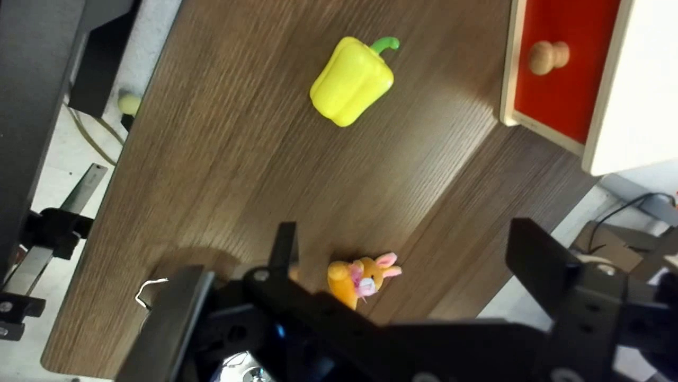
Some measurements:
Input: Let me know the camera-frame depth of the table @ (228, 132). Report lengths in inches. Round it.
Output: 12in.
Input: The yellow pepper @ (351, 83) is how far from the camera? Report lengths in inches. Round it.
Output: 11in.
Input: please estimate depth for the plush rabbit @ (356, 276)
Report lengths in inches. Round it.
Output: 15in.
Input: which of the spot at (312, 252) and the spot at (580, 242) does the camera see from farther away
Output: The spot at (580, 242).
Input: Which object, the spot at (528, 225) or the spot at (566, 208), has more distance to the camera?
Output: The spot at (566, 208).
